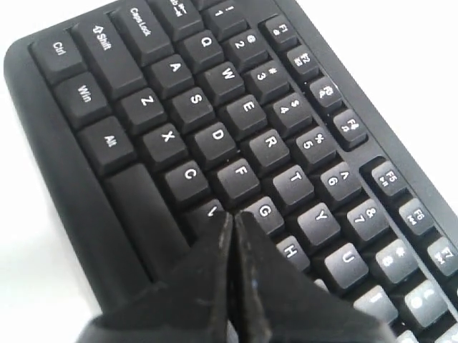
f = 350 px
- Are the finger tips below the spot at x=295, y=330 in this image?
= no
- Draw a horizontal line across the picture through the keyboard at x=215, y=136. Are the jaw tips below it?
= yes
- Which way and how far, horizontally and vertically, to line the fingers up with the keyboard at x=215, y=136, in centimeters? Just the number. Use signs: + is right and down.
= -0.7, -2.9
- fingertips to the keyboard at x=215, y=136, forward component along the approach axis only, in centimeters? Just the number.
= 4.6
